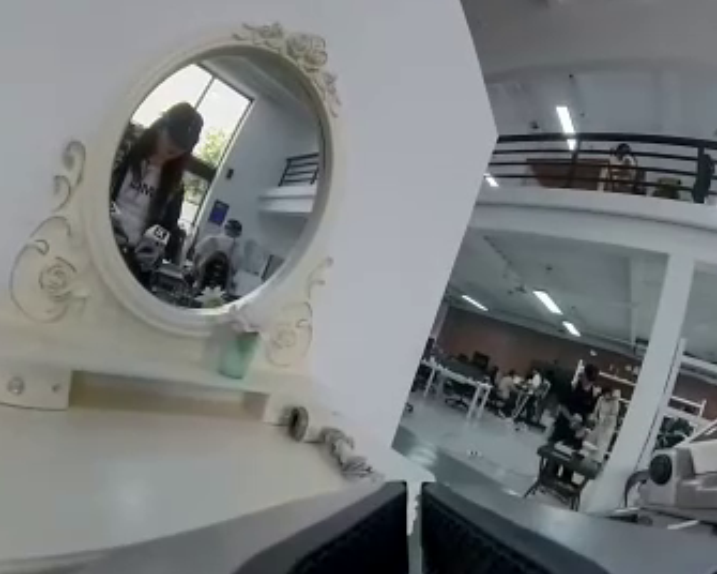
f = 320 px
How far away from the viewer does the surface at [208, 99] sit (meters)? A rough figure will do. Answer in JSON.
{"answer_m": 0.61}
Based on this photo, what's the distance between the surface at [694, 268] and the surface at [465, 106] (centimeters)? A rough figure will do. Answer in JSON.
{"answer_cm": 228}
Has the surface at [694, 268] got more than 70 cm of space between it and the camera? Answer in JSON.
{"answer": true}
